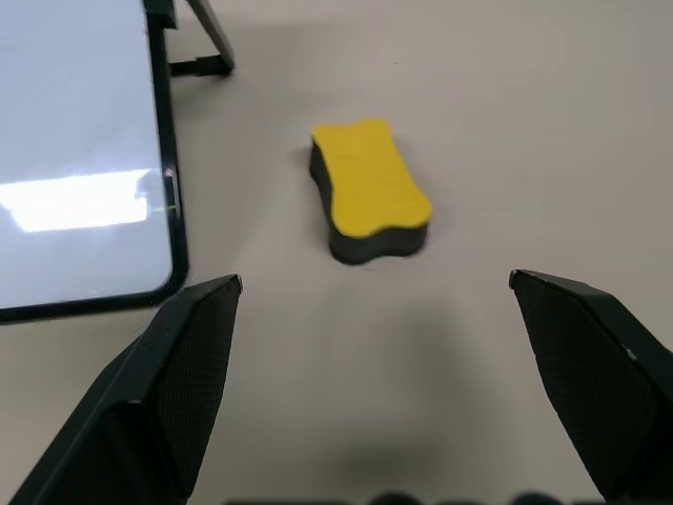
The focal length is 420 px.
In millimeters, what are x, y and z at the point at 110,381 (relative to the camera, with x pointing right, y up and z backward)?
(-33, -19, -61)

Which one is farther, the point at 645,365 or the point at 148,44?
the point at 148,44

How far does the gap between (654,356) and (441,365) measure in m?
0.074

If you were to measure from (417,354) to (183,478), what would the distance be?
0.298 feet

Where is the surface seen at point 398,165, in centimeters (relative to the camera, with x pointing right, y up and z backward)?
(2.7, 3.6, -17.2)

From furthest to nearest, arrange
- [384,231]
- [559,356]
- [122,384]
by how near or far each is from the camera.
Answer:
[384,231] > [559,356] > [122,384]

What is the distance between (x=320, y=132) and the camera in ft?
0.590

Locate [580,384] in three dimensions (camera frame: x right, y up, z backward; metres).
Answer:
(0.045, -0.024, -0.075)

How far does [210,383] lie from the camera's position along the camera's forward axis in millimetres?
81

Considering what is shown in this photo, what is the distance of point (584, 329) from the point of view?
0.074 meters

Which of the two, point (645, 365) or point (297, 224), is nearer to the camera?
point (645, 365)

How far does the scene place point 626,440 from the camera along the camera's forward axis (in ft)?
0.212

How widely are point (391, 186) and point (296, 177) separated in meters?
0.050

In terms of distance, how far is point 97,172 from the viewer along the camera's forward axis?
15.8cm

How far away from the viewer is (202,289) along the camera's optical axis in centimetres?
8.7

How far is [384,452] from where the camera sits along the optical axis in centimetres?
12.0

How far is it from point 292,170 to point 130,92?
0.073m

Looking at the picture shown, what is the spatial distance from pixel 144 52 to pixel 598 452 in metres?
0.190

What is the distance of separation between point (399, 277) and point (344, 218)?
1.37 inches

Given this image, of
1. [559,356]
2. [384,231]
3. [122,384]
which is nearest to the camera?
[122,384]

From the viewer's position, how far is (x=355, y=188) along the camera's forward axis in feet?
0.538

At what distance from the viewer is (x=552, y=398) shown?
8.5cm
